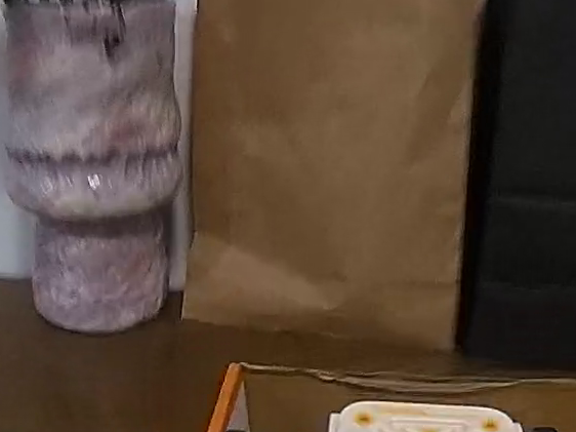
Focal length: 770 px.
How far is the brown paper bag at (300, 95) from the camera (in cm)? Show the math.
Physical size ≈ 20.5 cm
Edges: (193, 88), (469, 107)
Size in pixels = √((469 − 193)² + (107 − 88)²) = 277 px
Depth = focal length × physical size ÷ size in pixels = 770 × 20.5 ÷ 277 = 57.0 cm
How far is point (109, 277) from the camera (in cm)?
52.8
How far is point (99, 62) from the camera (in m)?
0.46
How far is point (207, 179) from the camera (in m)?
0.56
